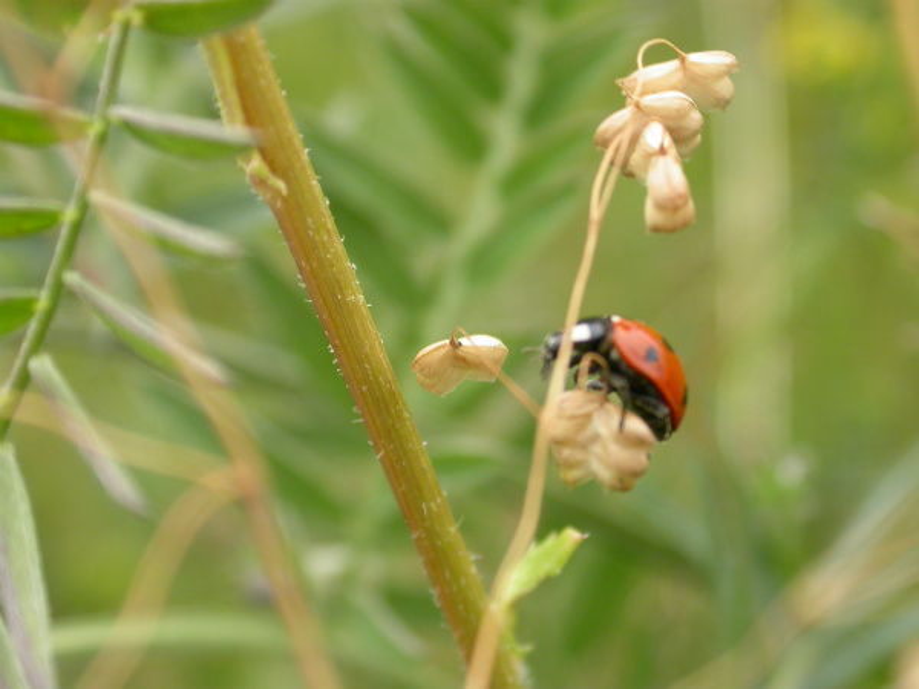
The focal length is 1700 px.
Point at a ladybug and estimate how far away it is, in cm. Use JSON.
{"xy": [631, 368], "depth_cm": 7.8}
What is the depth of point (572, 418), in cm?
6.7
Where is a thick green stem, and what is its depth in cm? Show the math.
Position in the image: (351, 325)
Edges: (227, 35), (498, 683)
Span in pixels = sqrt((498 - 227)^2 + (683 - 35)^2) = 702 px
Real span ≈ 2.8 cm
Distance from the camera = focal length * real span / span in pixels = 1700 * 2.8 / 702 = 6.8 cm
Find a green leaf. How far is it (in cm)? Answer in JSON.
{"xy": [141, 331], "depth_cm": 7.3}
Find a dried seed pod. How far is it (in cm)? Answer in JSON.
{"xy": [688, 78], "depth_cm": 7.0}
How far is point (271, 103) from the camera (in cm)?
6.7
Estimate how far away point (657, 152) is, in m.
0.066
